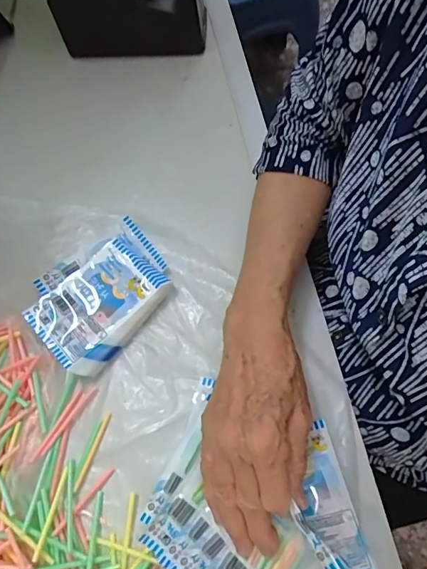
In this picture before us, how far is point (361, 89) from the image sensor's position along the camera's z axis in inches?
12.04

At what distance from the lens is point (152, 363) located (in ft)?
1.21

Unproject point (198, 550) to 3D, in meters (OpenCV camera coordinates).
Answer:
(-0.011, 0.185, 0.303)

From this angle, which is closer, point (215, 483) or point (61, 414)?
point (215, 483)

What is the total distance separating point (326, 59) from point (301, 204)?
0.10m

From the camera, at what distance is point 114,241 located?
396 mm

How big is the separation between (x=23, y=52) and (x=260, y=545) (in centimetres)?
57.9

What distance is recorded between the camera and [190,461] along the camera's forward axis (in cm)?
33.0

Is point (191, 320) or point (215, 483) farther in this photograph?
point (191, 320)

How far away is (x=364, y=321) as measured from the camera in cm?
32.2

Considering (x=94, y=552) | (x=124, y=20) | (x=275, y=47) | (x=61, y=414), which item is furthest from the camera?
(x=275, y=47)

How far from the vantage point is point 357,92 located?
31.1cm

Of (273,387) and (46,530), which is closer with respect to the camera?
(273,387)

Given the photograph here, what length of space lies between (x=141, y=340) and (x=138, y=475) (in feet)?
0.35

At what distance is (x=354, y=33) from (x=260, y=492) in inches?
11.90

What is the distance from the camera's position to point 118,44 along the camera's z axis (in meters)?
0.51

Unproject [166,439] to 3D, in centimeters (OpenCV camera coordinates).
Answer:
(-3.7, 12.4, 34.8)

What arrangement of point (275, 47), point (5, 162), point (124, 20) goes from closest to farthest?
point (124, 20), point (5, 162), point (275, 47)

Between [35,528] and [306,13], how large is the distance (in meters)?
1.04

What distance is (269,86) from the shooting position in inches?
51.76

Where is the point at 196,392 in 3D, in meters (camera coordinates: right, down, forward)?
(-0.014, 0.089, 0.357)

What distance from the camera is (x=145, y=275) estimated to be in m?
0.38
